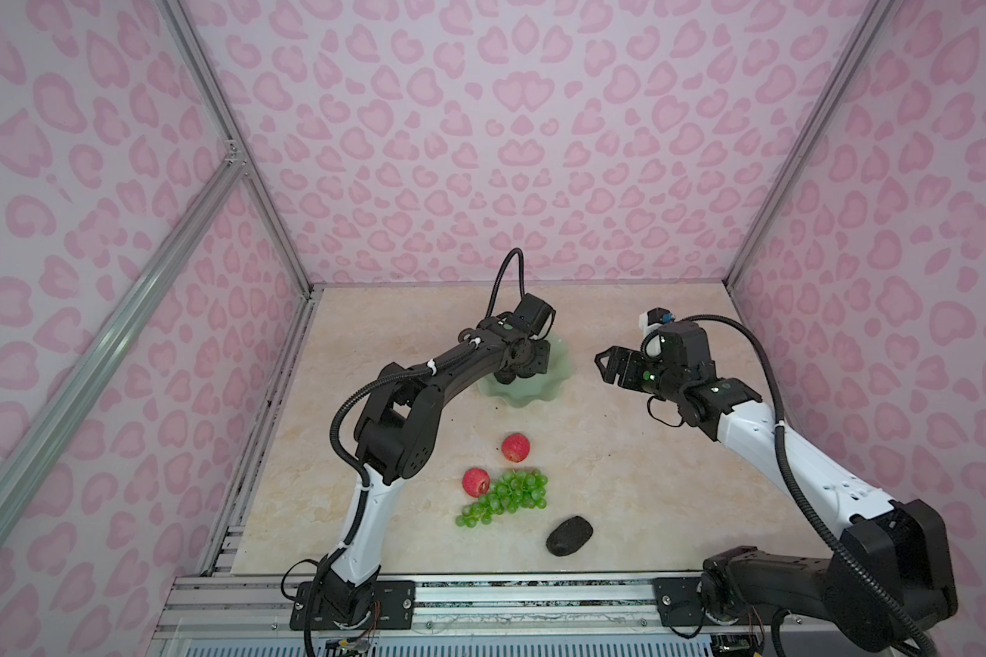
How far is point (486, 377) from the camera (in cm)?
101.0
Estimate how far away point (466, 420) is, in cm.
97.8
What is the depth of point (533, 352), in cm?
86.9
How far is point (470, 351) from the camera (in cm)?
65.7
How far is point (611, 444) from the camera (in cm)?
93.8
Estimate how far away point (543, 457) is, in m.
0.92
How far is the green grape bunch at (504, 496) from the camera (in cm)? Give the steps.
Opposite edges: (461, 509), (547, 483)
Real size ≈ 16.9 cm
Size in pixels = √((547 − 461)² + (509 − 483)²) = 90 px
Focal length ≈ 450 px
Distance from the camera = focal length × real size ÷ size in pixels = 450 × 16.9 ÷ 90 = 84.5 cm
